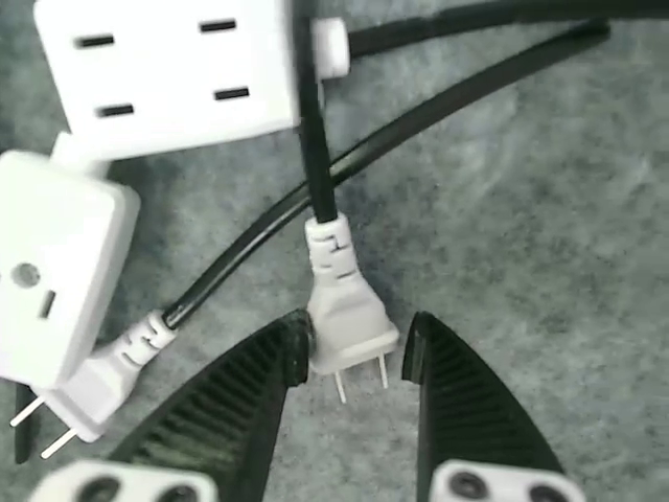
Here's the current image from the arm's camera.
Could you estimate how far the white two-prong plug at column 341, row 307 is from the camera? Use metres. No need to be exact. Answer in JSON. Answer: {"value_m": 0.12}
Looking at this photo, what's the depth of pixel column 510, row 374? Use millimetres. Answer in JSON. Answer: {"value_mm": 139}
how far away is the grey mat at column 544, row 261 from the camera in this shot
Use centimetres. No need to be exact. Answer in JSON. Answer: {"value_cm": 13}
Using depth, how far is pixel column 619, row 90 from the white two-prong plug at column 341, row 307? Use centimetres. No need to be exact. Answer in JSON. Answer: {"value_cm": 8}
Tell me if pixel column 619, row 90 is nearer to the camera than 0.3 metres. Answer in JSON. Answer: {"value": true}
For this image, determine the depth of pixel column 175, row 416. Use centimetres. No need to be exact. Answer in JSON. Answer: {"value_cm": 9}
